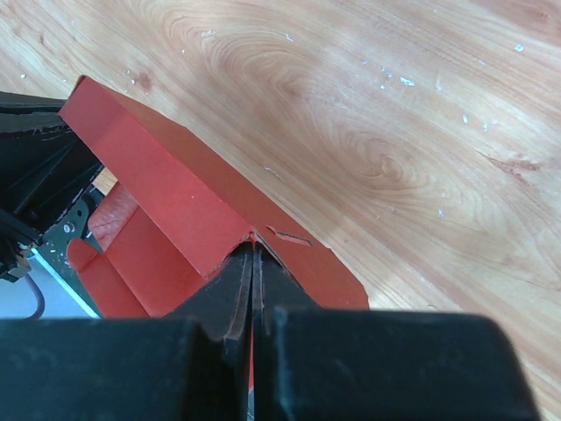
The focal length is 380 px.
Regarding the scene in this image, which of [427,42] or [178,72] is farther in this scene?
[178,72]

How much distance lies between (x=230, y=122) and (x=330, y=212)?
0.318 feet

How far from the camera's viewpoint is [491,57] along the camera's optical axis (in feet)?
0.666

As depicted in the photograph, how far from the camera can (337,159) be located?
247mm

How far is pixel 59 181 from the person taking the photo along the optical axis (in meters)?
0.187

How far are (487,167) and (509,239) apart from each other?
4.3 centimetres

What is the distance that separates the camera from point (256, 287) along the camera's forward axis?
9.8 centimetres

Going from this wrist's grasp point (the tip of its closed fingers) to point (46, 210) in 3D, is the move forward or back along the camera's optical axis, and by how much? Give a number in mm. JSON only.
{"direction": "forward", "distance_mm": 39}

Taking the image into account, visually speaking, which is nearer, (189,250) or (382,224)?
(189,250)

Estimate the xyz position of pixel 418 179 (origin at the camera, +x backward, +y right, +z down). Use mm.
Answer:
(-230, 82, -19)

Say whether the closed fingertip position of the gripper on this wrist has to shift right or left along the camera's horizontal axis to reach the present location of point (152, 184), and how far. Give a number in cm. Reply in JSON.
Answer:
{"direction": "left", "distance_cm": 3.2}

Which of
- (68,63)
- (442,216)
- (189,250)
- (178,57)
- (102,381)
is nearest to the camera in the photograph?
(102,381)

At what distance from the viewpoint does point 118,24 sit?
11.57 inches

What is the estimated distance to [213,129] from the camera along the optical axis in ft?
0.916

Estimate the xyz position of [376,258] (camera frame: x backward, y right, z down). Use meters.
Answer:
(-0.251, 0.062, 0.031)

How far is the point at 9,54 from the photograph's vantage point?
356mm

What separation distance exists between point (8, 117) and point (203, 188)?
3.81 inches

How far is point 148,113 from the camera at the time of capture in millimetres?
188

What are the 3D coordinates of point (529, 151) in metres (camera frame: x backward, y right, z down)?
(-0.206, 0.130, -0.031)

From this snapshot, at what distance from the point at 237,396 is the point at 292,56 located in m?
0.225

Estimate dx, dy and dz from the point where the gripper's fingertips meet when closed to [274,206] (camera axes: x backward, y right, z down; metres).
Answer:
(-0.036, 0.014, -0.019)

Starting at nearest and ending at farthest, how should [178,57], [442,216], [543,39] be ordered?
1. [543,39]
2. [442,216]
3. [178,57]

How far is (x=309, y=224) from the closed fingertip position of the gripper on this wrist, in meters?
0.122

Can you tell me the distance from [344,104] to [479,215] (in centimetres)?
10.1

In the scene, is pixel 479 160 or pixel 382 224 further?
pixel 382 224

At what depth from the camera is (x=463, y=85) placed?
0.691 ft

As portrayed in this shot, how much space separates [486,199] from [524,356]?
9.5 centimetres
